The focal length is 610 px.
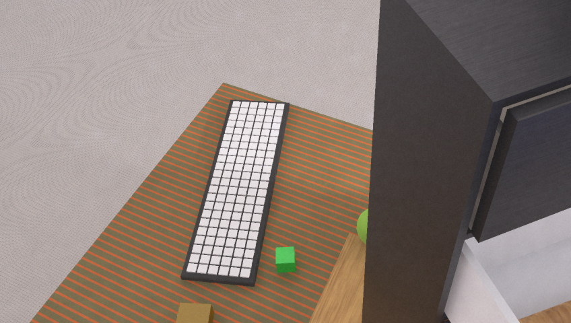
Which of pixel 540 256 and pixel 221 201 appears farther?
pixel 221 201

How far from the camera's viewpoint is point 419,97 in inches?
19.54

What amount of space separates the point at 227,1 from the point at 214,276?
1902mm

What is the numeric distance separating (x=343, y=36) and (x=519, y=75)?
7.072ft

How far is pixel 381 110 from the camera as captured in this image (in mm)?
589

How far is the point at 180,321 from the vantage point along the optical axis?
38.97 inches

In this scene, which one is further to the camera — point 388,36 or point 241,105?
point 241,105

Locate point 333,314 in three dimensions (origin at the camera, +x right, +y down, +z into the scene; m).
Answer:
(0.079, 0.252, 1.010)

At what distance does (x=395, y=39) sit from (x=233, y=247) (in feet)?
2.180

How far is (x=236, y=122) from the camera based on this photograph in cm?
127.9

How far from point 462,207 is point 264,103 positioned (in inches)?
33.88

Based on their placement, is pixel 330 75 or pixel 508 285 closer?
pixel 508 285

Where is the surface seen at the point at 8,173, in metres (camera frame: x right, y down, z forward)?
(-0.979, 0.044, 2.167)

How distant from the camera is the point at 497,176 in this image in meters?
0.443

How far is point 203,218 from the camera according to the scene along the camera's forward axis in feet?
3.712

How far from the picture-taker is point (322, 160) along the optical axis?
48.06 inches

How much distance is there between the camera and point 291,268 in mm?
1057

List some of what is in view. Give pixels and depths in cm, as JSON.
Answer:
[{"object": "block", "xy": [285, 259], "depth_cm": 104.7}, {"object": "keyboard", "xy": [238, 195], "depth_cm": 116.3}]
